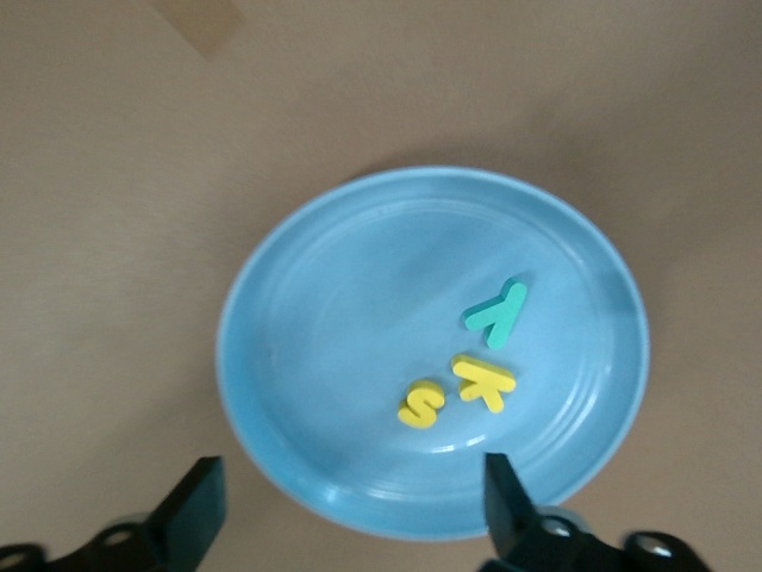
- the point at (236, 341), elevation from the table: 2.0 cm
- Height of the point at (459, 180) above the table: 2.0 cm
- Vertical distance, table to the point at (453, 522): 2.0 cm
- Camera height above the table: 20.9 cm
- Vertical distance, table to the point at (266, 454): 2.3 cm
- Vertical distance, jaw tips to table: 7.9 cm
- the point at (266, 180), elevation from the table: 0.0 cm
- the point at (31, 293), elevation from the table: 0.0 cm
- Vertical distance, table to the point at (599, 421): 1.8 cm
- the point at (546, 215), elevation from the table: 1.5 cm
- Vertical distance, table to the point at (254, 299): 1.6 cm
